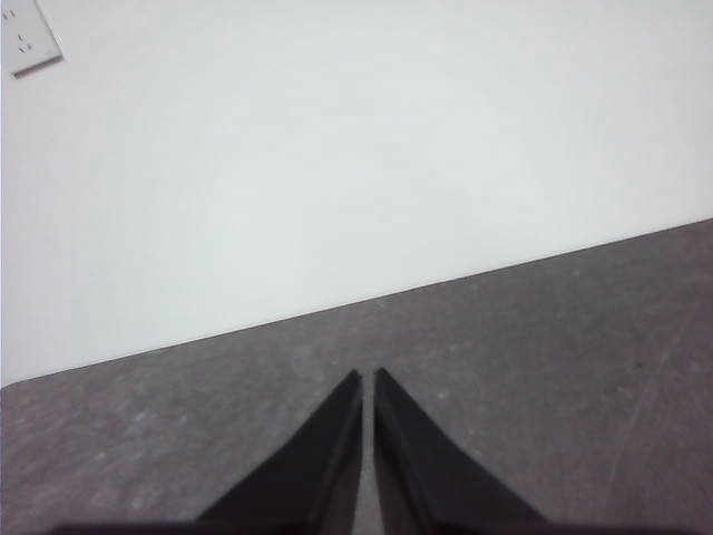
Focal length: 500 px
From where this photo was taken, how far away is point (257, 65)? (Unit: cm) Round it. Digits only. 69
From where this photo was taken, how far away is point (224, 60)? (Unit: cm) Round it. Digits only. 69
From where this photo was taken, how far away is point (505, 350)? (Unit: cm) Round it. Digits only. 56
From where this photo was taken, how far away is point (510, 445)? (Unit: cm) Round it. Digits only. 43
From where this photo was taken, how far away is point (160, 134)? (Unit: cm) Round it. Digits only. 73
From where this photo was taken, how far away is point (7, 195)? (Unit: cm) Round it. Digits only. 79
